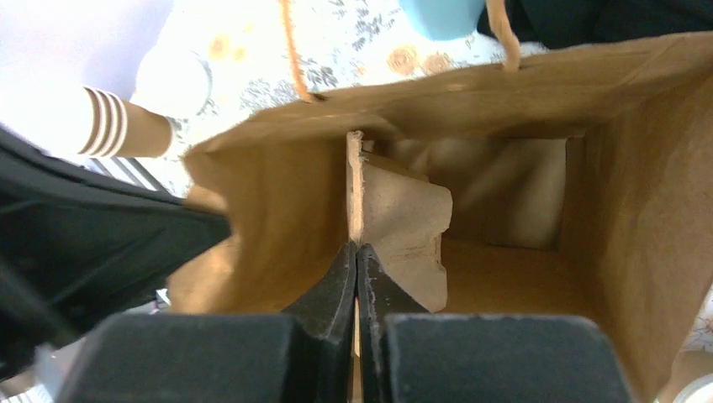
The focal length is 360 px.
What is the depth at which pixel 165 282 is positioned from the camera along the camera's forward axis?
17.5 cm

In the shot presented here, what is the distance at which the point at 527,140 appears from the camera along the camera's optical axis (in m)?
0.362

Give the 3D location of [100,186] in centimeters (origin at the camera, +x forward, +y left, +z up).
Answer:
(15.3, 11.0, 0.8)

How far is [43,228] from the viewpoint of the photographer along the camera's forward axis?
132mm

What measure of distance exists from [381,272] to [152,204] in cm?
11.4

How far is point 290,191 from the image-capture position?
0.861ft

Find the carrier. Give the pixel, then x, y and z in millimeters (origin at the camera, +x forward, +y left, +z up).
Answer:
[405,220], at (174, -22, -7)

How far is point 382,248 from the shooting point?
6.57 inches

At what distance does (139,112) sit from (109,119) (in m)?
0.048

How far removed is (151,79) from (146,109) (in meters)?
0.043

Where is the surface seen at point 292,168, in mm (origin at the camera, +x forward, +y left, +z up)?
(260, 48, 27)

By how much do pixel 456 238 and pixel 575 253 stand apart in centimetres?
11.4

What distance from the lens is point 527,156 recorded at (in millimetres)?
362

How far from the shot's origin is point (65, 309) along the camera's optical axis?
0.143m

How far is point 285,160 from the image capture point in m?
0.251

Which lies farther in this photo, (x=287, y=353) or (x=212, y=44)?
(x=212, y=44)

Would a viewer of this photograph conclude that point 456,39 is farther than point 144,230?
Yes
